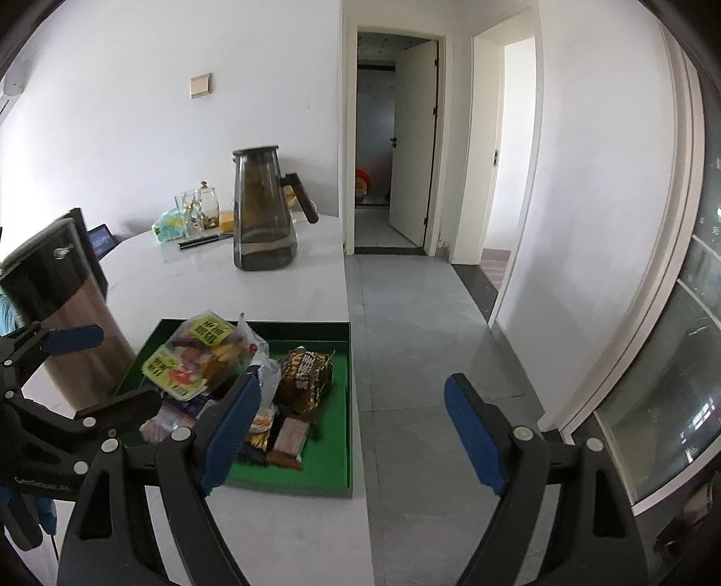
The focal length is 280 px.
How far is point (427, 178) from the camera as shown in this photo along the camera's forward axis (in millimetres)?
2191

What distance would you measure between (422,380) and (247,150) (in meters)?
1.190

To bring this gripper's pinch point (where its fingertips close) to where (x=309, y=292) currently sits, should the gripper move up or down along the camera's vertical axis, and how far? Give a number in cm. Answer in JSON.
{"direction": "up", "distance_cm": 5.1}

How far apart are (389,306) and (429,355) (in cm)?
46.3

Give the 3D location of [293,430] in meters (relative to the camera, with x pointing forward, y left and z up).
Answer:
(0.247, 0.058, -0.127)

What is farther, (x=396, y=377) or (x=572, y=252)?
(x=396, y=377)

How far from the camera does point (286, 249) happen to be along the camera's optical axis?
21.31 inches

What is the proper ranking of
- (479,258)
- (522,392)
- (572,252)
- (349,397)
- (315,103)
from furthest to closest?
1. (479,258)
2. (522,392)
3. (572,252)
4. (315,103)
5. (349,397)

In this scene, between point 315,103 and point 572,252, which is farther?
point 572,252

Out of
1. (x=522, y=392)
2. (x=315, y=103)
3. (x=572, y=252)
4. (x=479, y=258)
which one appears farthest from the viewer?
(x=479, y=258)

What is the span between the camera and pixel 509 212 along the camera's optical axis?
212.5 centimetres

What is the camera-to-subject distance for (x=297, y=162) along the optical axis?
32.41 inches

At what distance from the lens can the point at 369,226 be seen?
9.679ft

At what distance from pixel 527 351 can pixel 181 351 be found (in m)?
1.443

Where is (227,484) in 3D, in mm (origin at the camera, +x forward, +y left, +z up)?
(203, 119, -176)

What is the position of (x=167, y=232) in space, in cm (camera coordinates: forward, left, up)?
(68.1, 55.5, 20.6)

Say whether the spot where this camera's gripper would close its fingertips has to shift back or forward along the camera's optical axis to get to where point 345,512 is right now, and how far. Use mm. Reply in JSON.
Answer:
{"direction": "forward", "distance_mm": 66}

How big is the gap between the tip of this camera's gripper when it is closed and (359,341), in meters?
1.374

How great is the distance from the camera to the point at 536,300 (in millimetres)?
1127

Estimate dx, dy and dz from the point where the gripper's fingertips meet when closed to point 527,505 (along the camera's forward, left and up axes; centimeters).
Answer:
(-8.5, -4.2, -1.4)

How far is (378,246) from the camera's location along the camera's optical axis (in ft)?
8.186

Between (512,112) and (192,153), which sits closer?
(192,153)

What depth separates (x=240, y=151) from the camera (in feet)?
1.406

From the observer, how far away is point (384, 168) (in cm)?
328.2

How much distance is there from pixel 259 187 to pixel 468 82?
78.32 inches

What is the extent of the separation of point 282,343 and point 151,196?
97.4cm

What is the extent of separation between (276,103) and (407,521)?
1.475 m
